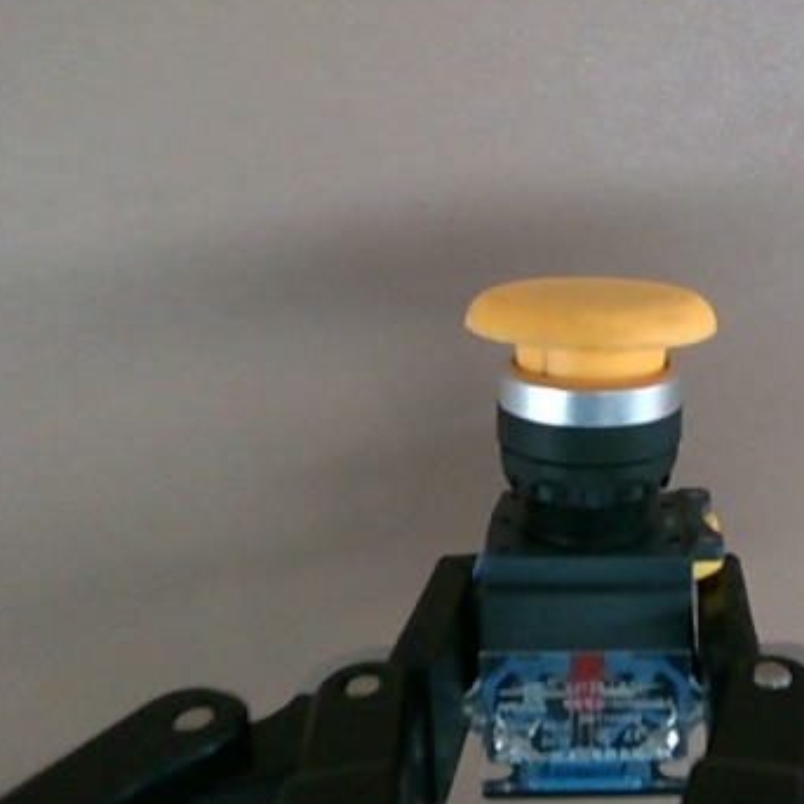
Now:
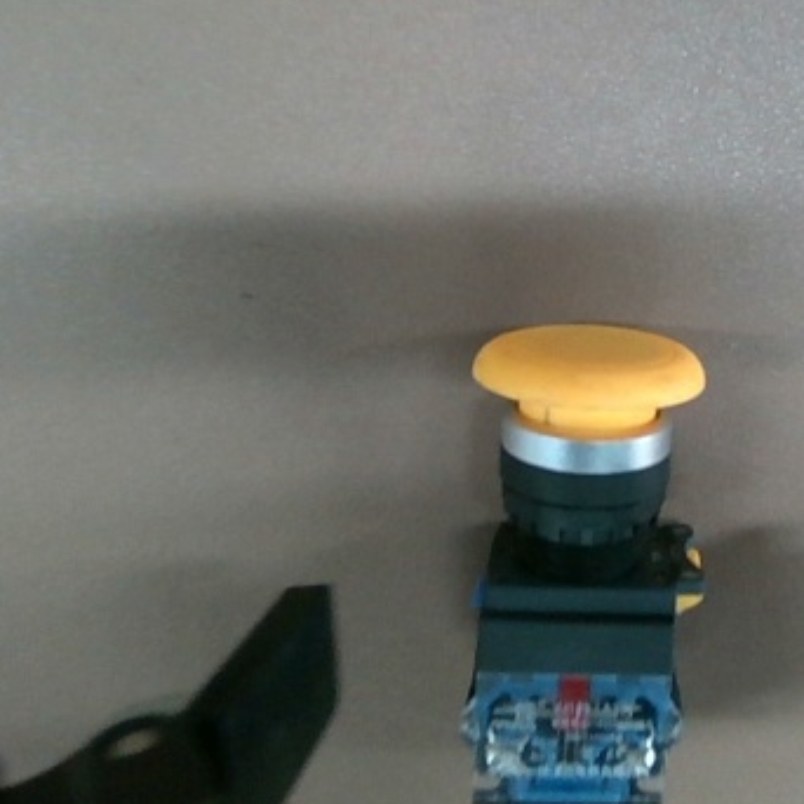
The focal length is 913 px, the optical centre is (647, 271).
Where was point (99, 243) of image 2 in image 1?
[322, 179]
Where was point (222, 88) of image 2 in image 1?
[387, 71]
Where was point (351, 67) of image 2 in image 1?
[467, 48]
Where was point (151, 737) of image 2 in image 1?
on the gripper
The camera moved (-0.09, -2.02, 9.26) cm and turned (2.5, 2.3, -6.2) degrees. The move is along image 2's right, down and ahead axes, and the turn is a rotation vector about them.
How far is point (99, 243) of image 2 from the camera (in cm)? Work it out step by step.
In image 1: (322, 179)
Lens distortion: small
Without the rotation = (322, 179) rotated by (-2.5, -2.3, 6.2) degrees = (292, 181)
Disparity in x = 292 − 99 = 193 px
Pixels from centre = 292 − 647 = -355 px
Depth = (focal length × move right − pixels from centre × move ahead) / disparity = (913 × (-0.09) − (-355) × 9.26) / 193 = (-82.17 − (-3287.3)) / 193 = 3205.13 / 193 = 16.6 cm
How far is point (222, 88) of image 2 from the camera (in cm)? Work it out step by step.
In image 1: (387, 71)
Lens distortion: small
Without the rotation = (387, 71) rotated by (-2.5, -2.3, 6.2) degrees = (371, 81)
Disparity in x = 371 − 222 = 149 px
Pixels from centre = 371 − 647 = -276 px
Depth = (focal length × move right − pixels from centre × move ahead) / disparity = (913 × (-0.09) − (-276) × 9.26) / 149 = (-82.17 − (-2555.76)) / 149 = 2473.59 / 149 = 16.6 cm
